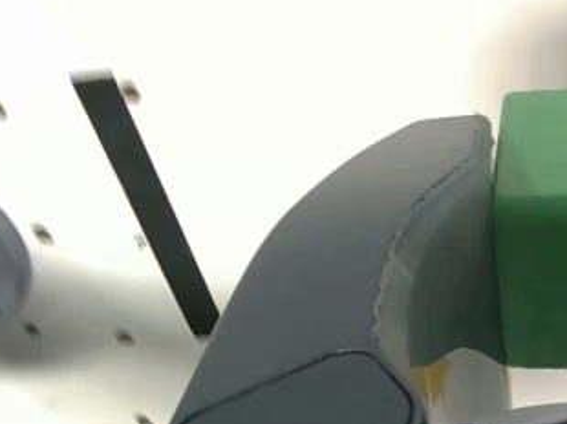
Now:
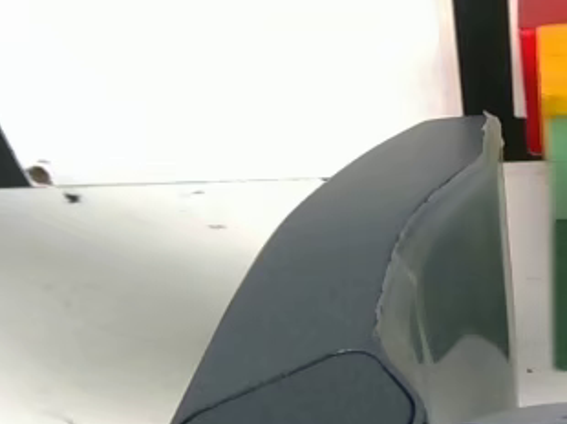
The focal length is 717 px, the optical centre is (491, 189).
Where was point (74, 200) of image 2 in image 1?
hidden
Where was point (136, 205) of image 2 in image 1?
hidden
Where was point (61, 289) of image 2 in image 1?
hidden
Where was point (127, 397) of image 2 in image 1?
out of view
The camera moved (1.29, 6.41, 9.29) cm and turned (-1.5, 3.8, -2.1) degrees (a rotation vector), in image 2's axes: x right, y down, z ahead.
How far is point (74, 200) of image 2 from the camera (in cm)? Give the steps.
Match in image 1: hidden, so can't triangulate
Estimated depth ~ 27.5 cm
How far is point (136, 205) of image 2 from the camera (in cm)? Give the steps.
Match in image 1: hidden, so can't triangulate
Estimated depth ~ 27.5 cm
